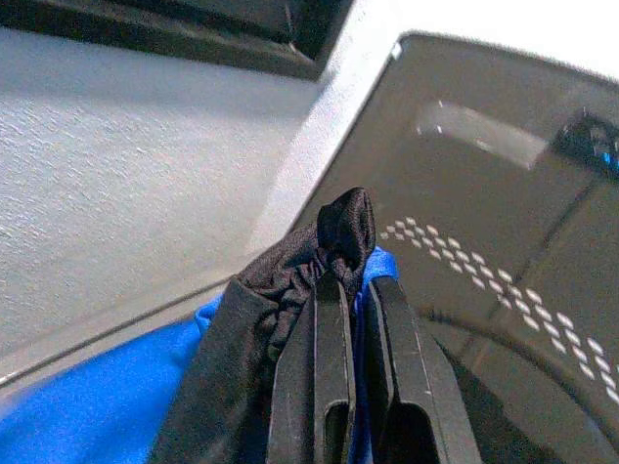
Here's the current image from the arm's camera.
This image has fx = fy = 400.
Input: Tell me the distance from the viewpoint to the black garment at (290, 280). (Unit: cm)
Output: 11.4 centimetres
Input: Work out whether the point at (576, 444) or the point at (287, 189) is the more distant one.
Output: The point at (287, 189)
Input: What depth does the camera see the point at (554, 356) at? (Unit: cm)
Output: 28.9 centimetres
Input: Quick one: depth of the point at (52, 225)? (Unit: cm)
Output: 36.6 centimetres
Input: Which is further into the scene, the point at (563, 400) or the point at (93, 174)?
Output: The point at (93, 174)
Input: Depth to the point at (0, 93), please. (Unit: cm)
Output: 27.2 centimetres
